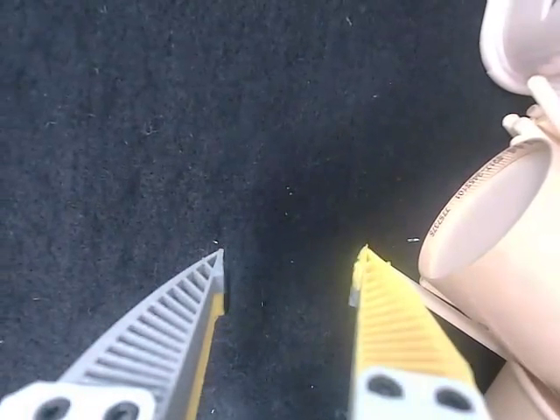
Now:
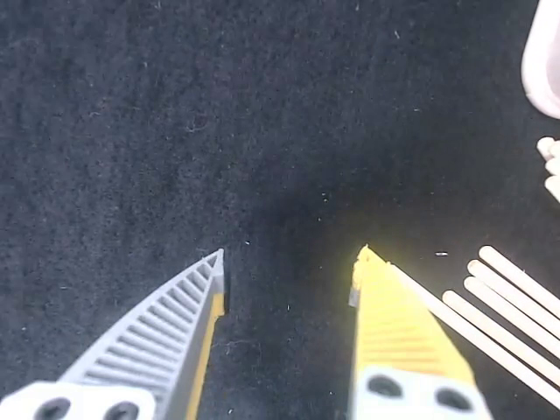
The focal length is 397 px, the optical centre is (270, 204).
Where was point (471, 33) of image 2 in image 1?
[425, 14]
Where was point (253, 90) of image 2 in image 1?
[208, 88]
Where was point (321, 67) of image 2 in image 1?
[275, 60]
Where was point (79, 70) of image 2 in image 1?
[32, 81]
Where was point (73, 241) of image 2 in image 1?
[41, 251]
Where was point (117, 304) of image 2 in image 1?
[91, 312]
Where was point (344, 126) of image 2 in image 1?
[303, 118]
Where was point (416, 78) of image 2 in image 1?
[372, 64]
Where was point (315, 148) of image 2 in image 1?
[276, 142]
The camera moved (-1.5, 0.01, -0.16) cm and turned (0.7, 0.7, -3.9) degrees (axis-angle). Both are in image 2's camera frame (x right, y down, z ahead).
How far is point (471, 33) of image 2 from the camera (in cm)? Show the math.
In image 1: (425, 14)
Lens distortion: small
Without the rotation = (425, 14) rotated by (-0.7, -0.7, 3.9) degrees = (431, 31)
Disparity in x = 431 − 471 = -40 px
Pixels from centre = 431 − 270 = 161 px
Depth = (focal length × move right − pixels from centre × move ahead) / disparity = (397 × (-1.5) − 161 × (-0.16)) / (-40) = (-595.5 − (-25.76)) / (-40) = -569.74 / (-40) = 14.2 cm
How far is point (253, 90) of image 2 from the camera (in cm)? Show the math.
In image 1: (208, 88)
Lens distortion: small
Without the rotation = (208, 88) rotated by (-0.7, -0.7, 3.9) degrees = (211, 89)
Disparity in x = 211 − 253 = -42 px
Pixels from centre = 211 − 270 = -59 px
Depth = (focal length × move right − pixels from centre × move ahead) / disparity = (397 × (-1.5) − (-59) × (-0.16)) / (-42) = (-595.5 − 9.44) / (-42) = -604.94 / (-42) = 14.4 cm
